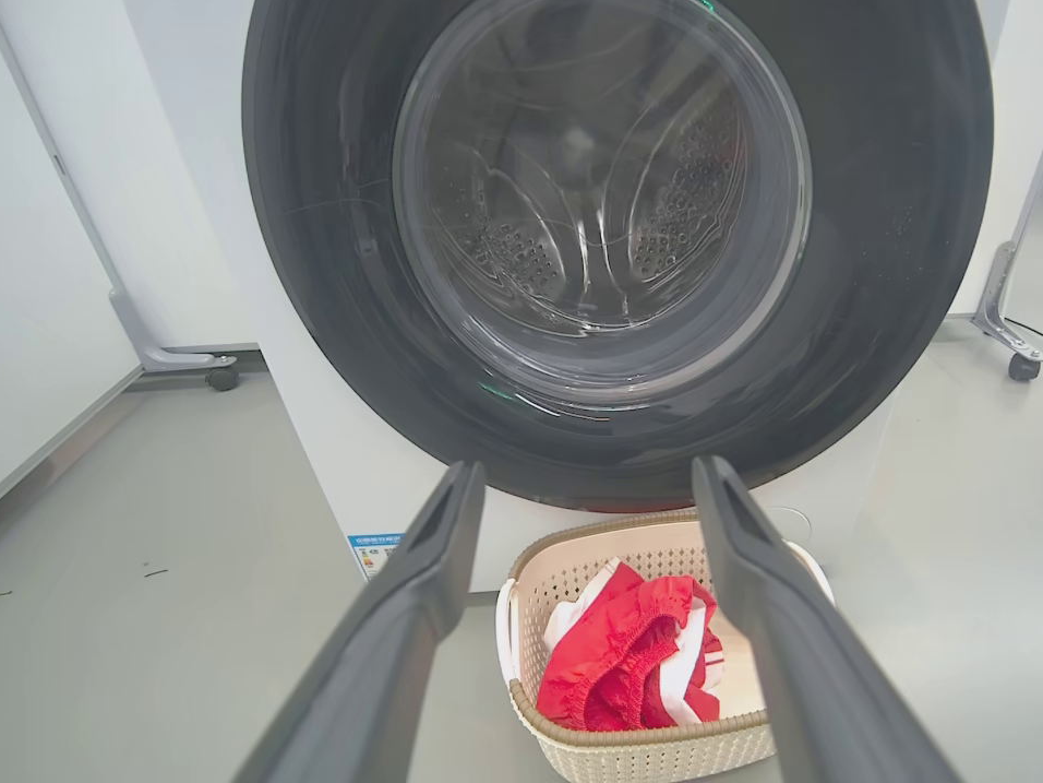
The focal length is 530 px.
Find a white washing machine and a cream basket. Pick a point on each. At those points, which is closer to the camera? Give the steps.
White washing machine: at (597, 213), depth ≈ 45.1 cm
Cream basket: at (690, 751), depth ≈ 37.8 cm
Comparison: 37.8 < 45.1
Closer to the camera: cream basket
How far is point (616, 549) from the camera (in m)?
0.566
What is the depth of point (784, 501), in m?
0.569
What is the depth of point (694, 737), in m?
0.369
